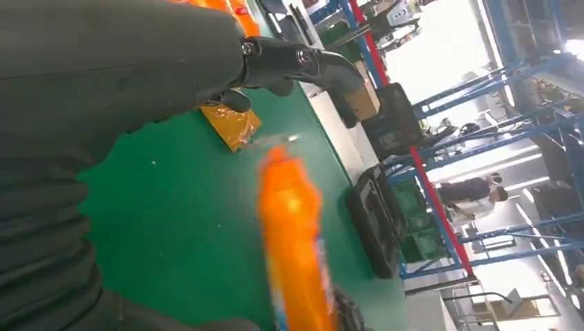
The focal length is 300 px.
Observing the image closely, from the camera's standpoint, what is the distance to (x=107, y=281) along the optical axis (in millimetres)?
253

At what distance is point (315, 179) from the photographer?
0.700 meters

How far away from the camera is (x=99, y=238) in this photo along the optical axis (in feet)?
0.849

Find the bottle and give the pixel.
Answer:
(292,235)
